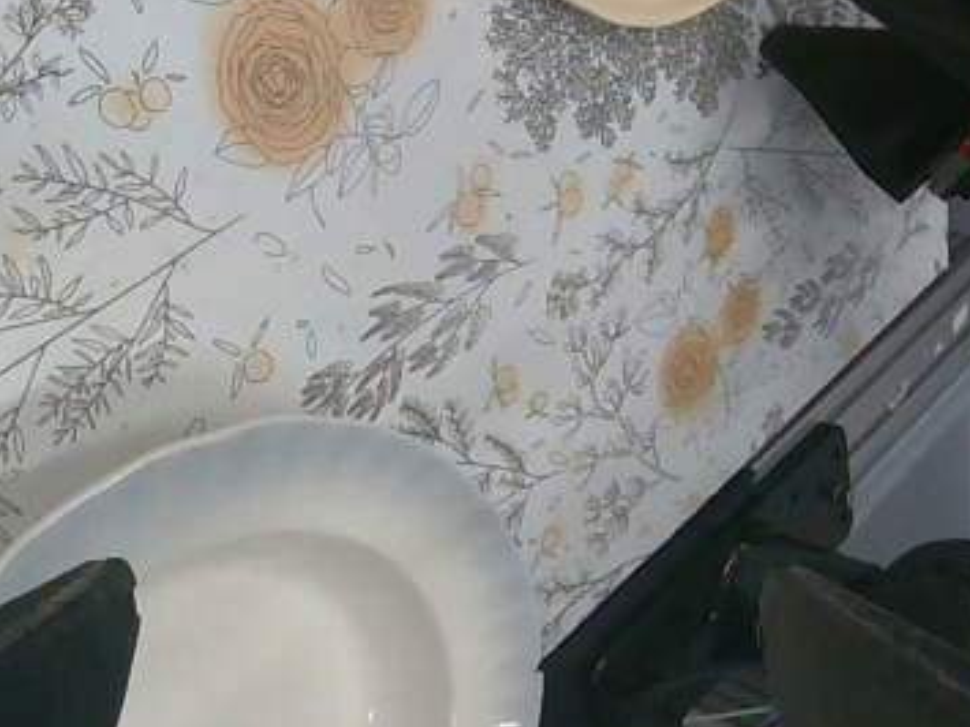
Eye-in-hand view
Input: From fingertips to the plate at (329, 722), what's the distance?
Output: 19.8cm.
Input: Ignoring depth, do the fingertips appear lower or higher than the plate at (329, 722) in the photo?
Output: Higher.
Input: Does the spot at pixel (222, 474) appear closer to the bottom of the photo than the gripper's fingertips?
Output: No.
